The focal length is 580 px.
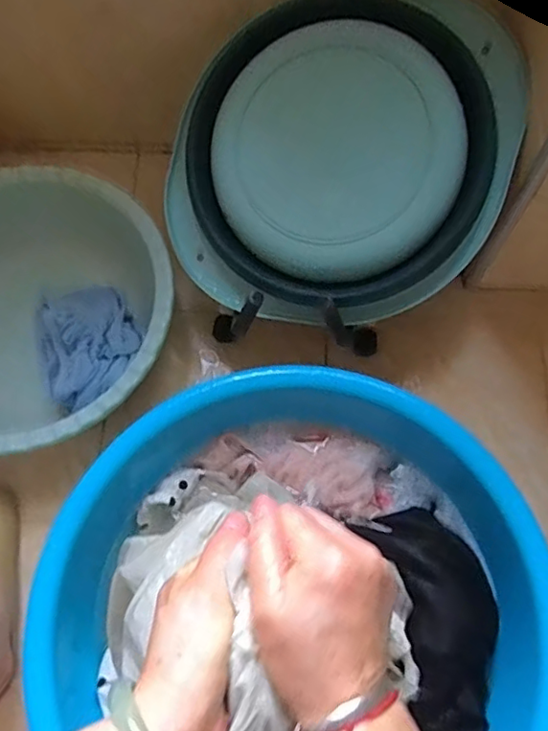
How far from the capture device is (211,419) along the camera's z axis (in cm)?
68.7

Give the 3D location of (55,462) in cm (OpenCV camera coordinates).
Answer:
(-28.8, 12.7, 77.1)

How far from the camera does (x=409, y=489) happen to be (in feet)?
2.189

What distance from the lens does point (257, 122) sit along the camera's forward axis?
0.642 m

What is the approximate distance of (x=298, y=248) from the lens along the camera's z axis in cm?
64.8

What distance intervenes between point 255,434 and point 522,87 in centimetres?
48.8

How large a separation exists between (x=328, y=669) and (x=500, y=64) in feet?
2.080

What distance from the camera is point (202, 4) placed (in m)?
0.703

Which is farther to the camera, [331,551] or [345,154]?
[345,154]

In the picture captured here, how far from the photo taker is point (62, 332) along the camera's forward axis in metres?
0.749

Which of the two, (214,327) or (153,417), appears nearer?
(153,417)

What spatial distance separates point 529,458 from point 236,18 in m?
0.662

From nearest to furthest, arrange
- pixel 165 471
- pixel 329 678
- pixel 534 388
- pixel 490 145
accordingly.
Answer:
1. pixel 329 678
2. pixel 490 145
3. pixel 165 471
4. pixel 534 388

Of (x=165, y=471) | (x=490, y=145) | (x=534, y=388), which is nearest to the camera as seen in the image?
(x=490, y=145)

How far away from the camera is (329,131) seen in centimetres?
63.0

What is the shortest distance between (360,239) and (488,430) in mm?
330

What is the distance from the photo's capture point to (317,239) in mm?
641

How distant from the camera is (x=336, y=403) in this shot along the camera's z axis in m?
0.696

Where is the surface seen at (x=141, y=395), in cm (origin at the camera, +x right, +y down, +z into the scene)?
(-18.6, 4.2, 82.1)

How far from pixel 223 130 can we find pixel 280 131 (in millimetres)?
66

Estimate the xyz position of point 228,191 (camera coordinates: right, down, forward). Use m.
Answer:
(-0.051, -0.195, 0.651)

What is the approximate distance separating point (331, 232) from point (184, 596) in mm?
436

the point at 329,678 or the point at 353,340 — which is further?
the point at 353,340
